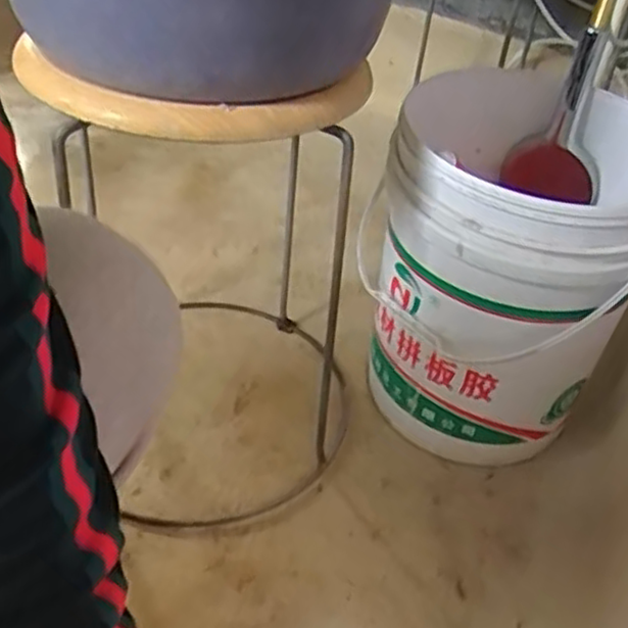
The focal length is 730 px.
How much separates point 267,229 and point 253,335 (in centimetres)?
25.3

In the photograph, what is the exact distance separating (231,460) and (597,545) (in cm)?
39.8

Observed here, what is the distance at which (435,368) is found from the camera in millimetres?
775

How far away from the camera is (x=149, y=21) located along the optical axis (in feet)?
1.527

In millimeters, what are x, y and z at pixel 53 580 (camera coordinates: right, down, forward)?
(-113, 115, 331)

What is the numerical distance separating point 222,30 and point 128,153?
0.872 metres

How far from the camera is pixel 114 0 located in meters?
0.462

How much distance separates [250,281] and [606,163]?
508 mm

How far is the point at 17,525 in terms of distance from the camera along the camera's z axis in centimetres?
31.2

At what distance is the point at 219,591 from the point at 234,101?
46.2 cm

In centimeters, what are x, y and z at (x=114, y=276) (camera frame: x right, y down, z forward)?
(-10.4, -2.0, 39.0)

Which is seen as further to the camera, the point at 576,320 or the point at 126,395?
the point at 576,320

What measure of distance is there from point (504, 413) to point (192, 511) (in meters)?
0.348

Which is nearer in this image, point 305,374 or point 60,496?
point 60,496

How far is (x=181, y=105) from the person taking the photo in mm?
517

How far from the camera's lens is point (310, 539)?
2.511ft

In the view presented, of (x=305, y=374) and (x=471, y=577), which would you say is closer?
(x=471, y=577)

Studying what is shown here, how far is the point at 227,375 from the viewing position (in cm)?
93.4

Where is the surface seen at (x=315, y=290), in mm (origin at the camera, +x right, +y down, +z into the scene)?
(2, -34, 1050)

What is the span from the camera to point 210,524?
764 millimetres

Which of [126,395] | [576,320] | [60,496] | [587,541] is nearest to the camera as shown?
[60,496]

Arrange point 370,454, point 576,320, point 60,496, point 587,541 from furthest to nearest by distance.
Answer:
point 370,454, point 587,541, point 576,320, point 60,496

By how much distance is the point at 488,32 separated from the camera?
1.319m
